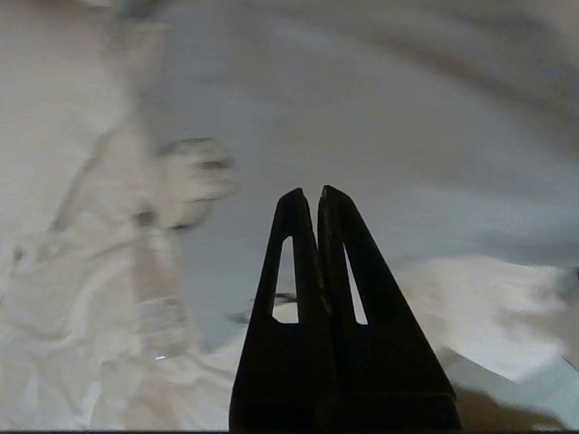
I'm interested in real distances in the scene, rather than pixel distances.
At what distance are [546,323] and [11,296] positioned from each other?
1.063 meters

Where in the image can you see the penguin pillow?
(387, 145)

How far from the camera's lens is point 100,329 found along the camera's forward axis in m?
0.772

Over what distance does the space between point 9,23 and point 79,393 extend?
2.257 feet

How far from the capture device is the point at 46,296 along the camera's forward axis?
883mm

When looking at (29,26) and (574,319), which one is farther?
(29,26)

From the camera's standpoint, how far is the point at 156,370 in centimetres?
68.4

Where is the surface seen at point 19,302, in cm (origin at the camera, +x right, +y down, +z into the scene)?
(-62.5, 19.8, 95.7)

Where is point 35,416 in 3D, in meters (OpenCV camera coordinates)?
(-0.573, 0.451, 0.931)

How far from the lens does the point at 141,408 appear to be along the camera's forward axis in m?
0.706

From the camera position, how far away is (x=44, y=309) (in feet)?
2.926

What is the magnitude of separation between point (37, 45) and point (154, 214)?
329mm

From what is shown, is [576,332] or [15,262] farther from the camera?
[15,262]

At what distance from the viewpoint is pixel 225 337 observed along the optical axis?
1.993 ft

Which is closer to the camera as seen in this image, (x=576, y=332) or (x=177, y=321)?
(x=576, y=332)

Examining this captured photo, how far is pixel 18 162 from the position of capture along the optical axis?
699mm

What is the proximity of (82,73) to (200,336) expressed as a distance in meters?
0.458

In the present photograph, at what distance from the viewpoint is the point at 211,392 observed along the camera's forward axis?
623mm
